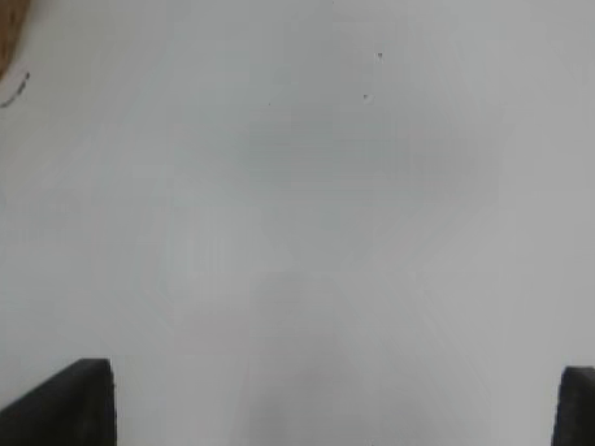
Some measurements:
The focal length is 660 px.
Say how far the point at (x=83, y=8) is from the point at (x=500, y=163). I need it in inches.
12.4 in
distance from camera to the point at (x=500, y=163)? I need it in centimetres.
40.5 cm
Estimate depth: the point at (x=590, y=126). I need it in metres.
0.412 m
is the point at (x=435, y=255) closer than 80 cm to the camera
yes
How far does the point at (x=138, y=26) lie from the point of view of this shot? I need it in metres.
0.483 m
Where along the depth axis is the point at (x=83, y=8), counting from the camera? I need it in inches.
19.5 in
